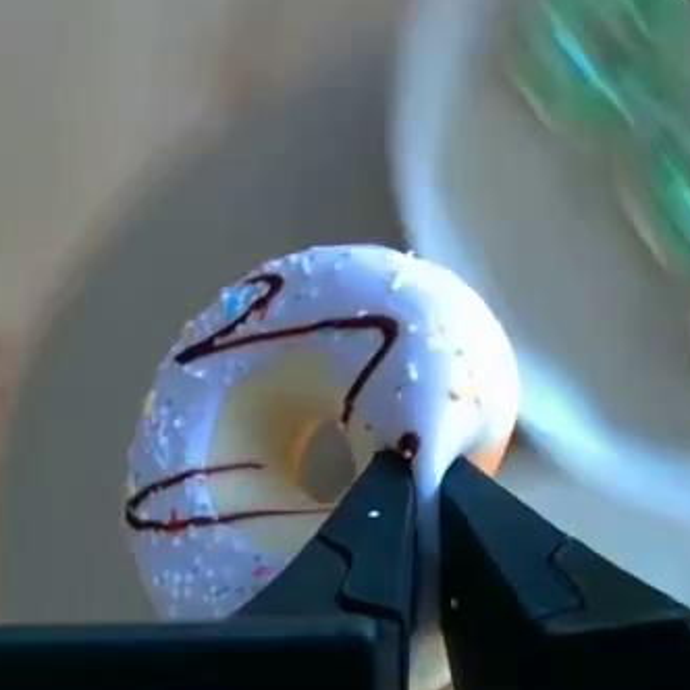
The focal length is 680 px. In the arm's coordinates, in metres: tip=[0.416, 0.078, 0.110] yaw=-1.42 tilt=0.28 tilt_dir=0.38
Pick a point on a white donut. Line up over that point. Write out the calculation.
White donut: pixel (354, 339)
Spot straight below the gripper: (410, 394)
Gap right in the image ≈ -0.011 m
Gap up in the image ≈ 0.022 m
Image right, in the arm's axes = (cos(yaw), sin(yaw)) = (cos(-1.42), sin(-1.42)) = (0.150, -0.989)
Image up, in the arm's axes = (-sin(yaw), cos(yaw)) = (0.989, 0.150)
Move = gap right × image right + gap up × image up = -0.011 × (0.150, -0.989) + 0.022 × (0.989, 0.150) = (0.020, 0.014) m
New position = tip + move = (0.416, 0.078) + (0.020, 0.014) = (0.436, 0.092) m
Distance to move = √(0.020² + 0.014²) = 0.024 m
Lined up before moving (within 0.02 m)? 0.024 ≥ 0.02, so no
